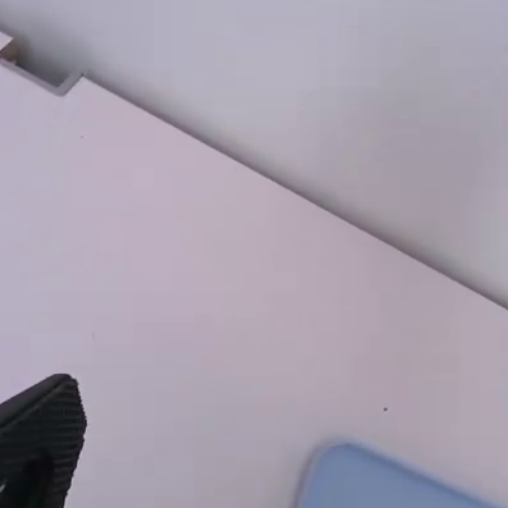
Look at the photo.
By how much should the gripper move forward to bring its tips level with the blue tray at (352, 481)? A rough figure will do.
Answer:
About 0.19 metres.
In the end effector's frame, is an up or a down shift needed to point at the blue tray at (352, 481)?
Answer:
Down.
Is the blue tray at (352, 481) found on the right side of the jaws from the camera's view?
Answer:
Yes.
